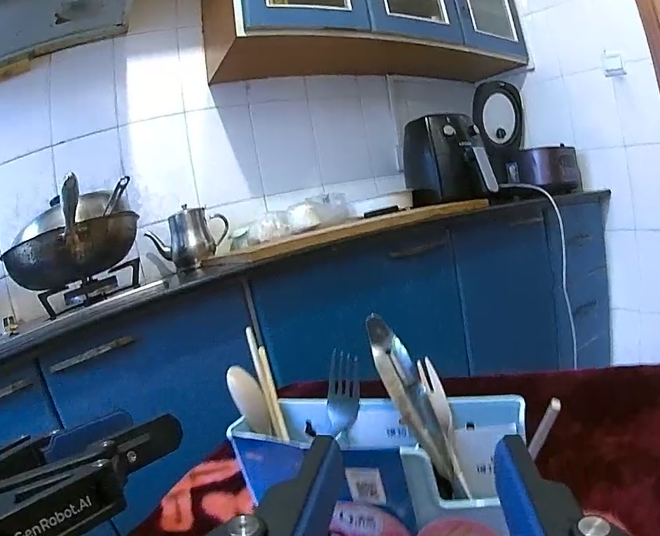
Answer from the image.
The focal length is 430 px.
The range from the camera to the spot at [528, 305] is 1071 mm.
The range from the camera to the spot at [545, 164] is 1231 mm.
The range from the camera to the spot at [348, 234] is 784 mm.
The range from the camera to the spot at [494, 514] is 190 mm.
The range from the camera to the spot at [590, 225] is 1233 mm.
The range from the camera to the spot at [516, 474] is 86 mm.
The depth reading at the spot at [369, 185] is 1423 mm.
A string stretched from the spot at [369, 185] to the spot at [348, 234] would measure 682 mm.
